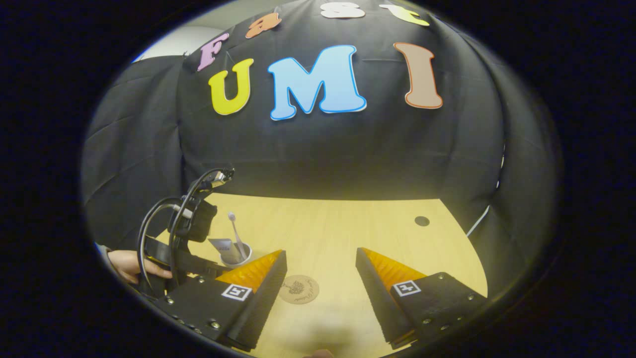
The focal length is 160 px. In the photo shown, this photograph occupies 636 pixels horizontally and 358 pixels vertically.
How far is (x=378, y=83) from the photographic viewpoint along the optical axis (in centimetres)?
37.9

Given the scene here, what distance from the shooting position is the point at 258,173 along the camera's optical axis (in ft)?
2.224

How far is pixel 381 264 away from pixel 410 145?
1.625 feet

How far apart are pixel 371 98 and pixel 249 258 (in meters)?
0.578

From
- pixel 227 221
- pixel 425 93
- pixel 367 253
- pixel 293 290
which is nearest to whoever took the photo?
pixel 367 253

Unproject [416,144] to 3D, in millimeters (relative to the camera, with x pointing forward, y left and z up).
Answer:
(457, -332, 148)

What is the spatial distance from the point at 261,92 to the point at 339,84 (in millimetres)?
316

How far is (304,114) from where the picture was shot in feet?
1.650

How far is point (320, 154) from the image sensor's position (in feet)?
1.842

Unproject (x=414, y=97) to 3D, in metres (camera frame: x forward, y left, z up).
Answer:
(0.369, -0.307, 0.312)

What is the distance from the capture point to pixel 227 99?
0.554m

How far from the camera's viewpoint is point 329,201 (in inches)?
25.32

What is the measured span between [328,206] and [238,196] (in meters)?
0.459

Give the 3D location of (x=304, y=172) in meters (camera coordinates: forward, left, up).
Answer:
(0.617, 0.054, 0.049)

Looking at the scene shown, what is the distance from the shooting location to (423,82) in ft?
1.077

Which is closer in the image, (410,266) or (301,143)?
(410,266)

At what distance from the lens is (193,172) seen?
30.98 inches

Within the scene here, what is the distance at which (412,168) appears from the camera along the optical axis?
50.2 centimetres

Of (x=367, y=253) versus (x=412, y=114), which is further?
(x=412, y=114)

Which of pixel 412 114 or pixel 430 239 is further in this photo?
pixel 412 114

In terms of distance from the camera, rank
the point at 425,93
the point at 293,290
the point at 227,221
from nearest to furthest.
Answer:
1. the point at 293,290
2. the point at 425,93
3. the point at 227,221

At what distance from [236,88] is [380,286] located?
2.699 feet

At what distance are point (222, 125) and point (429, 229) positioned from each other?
0.962 meters
